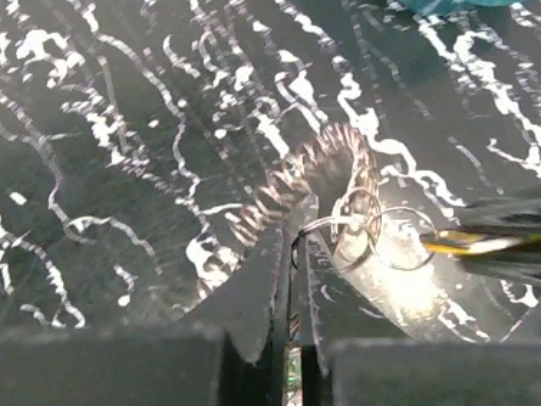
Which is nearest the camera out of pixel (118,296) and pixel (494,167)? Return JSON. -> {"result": "pixel (118,296)"}
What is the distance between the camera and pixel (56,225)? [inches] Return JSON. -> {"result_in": 14.7}
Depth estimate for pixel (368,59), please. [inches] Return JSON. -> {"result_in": 18.6}
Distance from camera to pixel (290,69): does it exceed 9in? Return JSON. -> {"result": true}
